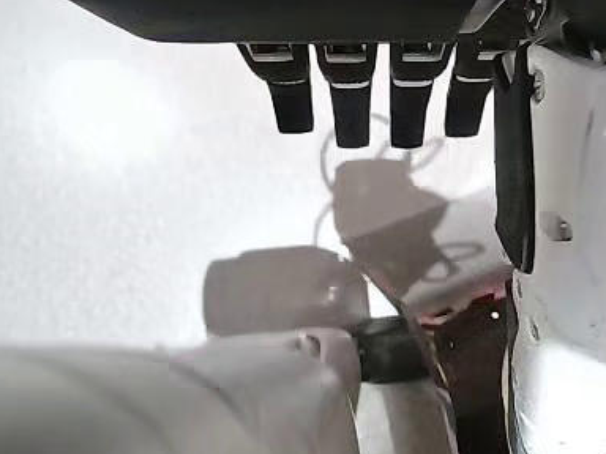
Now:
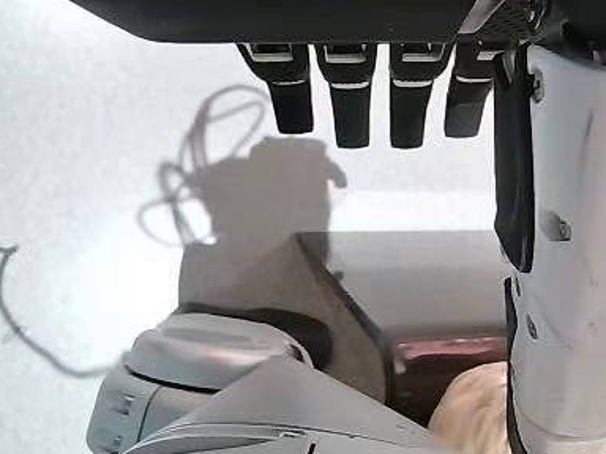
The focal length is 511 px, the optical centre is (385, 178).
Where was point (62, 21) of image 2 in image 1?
[64, 115]
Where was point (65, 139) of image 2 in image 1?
[102, 221]
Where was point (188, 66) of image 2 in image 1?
[189, 114]
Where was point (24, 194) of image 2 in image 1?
[83, 285]
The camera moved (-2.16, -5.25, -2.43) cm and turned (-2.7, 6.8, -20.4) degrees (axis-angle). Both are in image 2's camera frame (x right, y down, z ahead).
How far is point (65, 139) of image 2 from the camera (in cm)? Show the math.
In image 1: (102, 221)
Lens distortion: small
With the camera's turn undone = (102, 221) rotated by (2.7, -6.8, 20.4) degrees = (25, 79)
Parallax in y = 79 - 139 = -60 px
Pixels from centre = 79 - 178 = -99 px
Depth = (focal length * move down - pixels from centre * move ahead) / parallax = (511 * (-5.25) - (-99) * (-2.43)) / (-60) = (-2682.75 - 240.57) / (-60) = -2923.32 / (-60) = 48.7 cm
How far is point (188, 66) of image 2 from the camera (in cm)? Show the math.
In image 1: (189, 114)
Lens distortion: small
With the camera's turn undone = (189, 114) rotated by (2.7, -6.8, 20.4) degrees = (157, 6)
Parallax in y = 6 - 66 = -60 px
Pixels from centre = 6 - 178 = -172 px
Depth = (focal length * move down - pixels from centre * move ahead) / parallax = (511 * (-5.25) - (-172) * (-2.43)) / (-60) = (-2682.75 - 417.96) / (-60) = -3100.71 / (-60) = 51.7 cm
